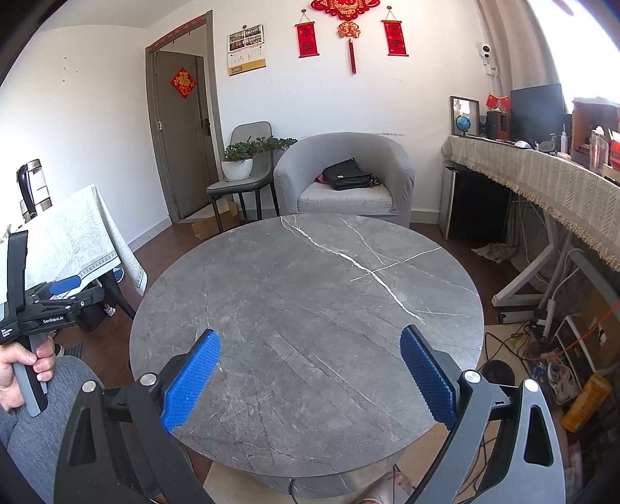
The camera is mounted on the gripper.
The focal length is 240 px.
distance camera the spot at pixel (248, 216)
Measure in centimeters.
~198.6 cm
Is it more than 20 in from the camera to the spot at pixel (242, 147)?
Yep
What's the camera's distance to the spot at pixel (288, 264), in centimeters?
~35.4 cm
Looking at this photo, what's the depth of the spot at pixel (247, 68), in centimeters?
~133.2 cm
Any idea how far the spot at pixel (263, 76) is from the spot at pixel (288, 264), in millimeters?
~1744 mm
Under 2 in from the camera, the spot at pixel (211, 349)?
Nope
